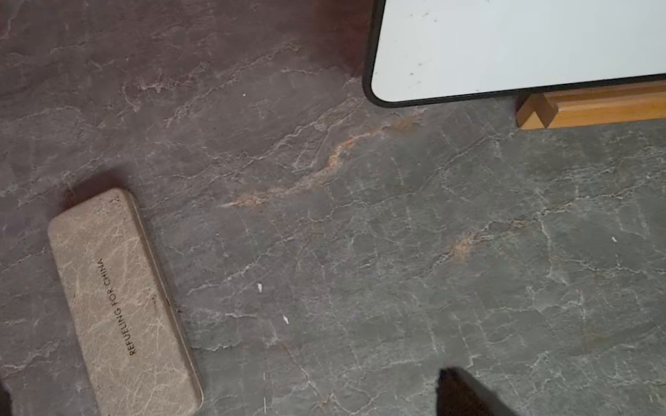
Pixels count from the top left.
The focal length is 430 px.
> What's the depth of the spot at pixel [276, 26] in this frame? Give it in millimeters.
371
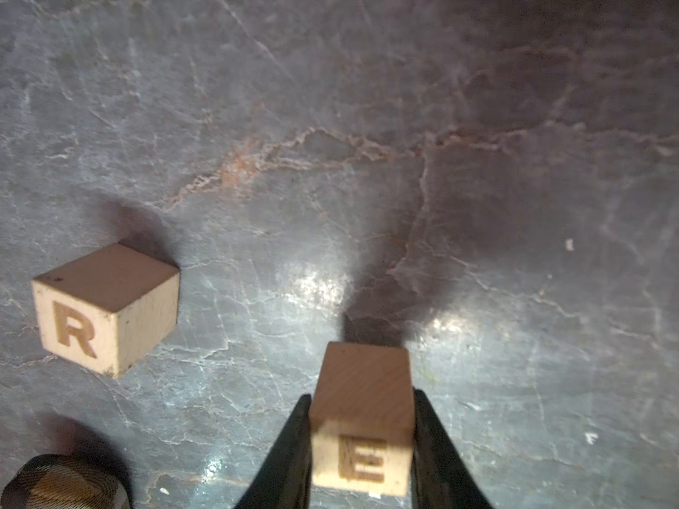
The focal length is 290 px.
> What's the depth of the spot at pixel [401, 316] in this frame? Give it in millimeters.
106
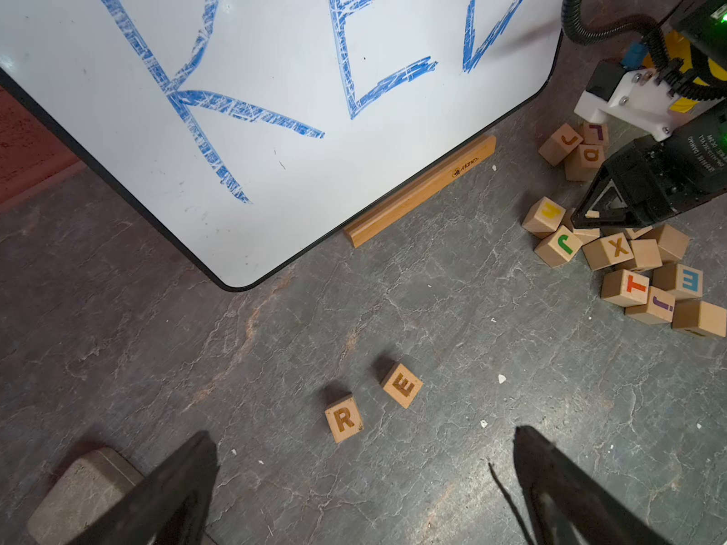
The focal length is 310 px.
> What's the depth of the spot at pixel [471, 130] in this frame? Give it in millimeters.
329
